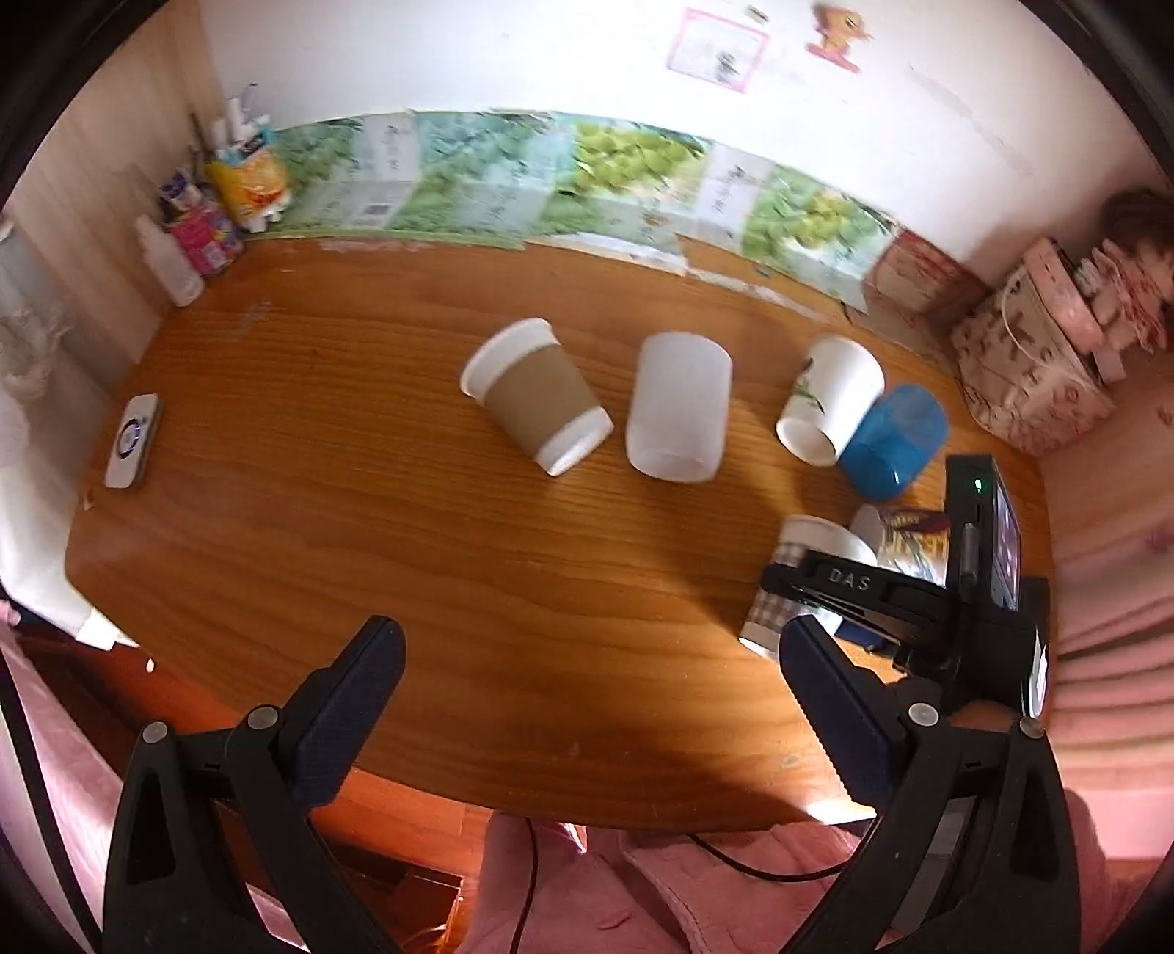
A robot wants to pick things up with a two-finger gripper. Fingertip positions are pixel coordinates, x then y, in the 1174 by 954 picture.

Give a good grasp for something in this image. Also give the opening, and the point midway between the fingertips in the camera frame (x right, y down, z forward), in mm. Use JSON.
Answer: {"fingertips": [[490, 435], [591, 375]], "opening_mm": 79, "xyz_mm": [-29, -55, 282]}

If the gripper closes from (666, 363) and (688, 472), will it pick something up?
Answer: No

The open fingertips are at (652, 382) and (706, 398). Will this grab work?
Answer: No

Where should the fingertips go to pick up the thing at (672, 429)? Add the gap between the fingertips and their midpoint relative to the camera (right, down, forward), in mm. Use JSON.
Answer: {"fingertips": [[616, 396], [734, 427]], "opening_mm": 87, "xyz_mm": [61, -54, 303]}

